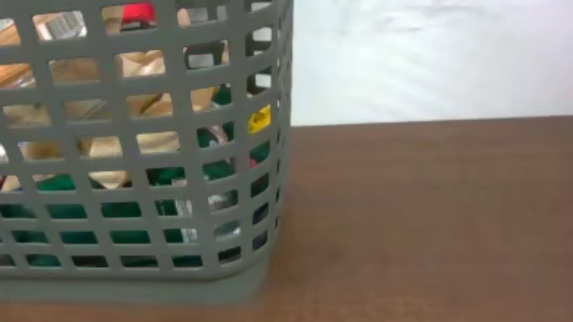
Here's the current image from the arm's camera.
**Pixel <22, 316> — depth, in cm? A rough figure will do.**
34

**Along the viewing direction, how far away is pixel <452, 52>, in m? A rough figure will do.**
0.57

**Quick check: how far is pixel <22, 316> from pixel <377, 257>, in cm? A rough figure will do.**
28

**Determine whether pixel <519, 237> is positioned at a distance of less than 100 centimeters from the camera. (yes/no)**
Yes.

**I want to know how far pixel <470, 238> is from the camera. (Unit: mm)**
400

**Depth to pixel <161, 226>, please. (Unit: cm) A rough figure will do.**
29

